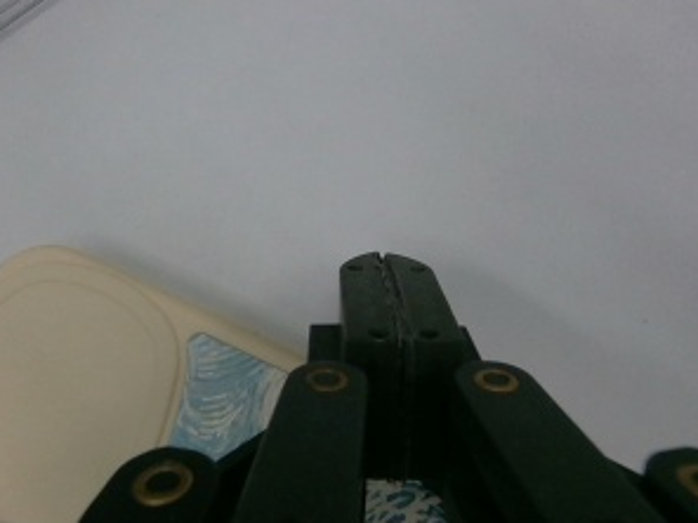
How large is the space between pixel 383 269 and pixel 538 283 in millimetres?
44

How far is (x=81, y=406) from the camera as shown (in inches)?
4.37

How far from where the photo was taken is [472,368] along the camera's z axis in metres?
0.073

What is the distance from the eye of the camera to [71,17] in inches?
6.18

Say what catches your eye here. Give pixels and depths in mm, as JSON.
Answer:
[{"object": "phone case", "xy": [41, 385], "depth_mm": 113}]

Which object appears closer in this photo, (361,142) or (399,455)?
(399,455)

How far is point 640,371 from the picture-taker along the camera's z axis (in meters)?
0.110

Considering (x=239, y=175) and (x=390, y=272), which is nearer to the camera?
(x=390, y=272)

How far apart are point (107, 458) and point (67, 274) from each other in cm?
5.7

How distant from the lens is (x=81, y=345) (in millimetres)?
117

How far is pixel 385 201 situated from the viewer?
12.8 cm

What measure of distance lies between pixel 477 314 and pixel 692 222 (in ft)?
0.181

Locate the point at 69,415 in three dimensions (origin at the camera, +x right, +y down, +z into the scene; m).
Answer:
(-0.061, 0.034, 0.110)

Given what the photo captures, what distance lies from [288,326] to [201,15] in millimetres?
100

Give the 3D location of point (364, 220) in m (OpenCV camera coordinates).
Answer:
(0.004, -0.010, 0.127)

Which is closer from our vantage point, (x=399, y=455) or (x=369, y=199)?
(x=399, y=455)

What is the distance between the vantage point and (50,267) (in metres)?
0.127

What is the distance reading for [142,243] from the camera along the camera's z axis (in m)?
0.129
